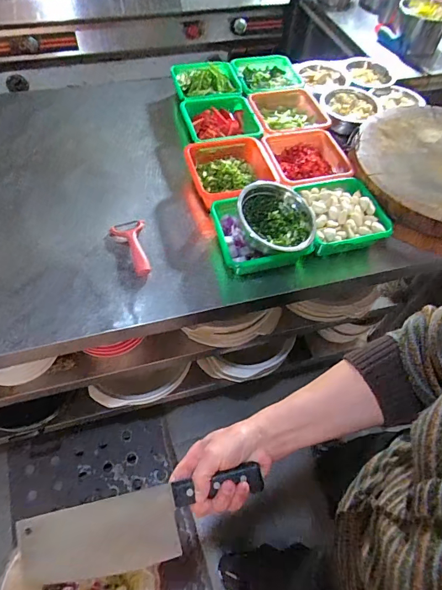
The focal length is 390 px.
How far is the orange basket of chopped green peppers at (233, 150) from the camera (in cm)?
87.5
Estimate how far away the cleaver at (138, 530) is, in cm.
43.1
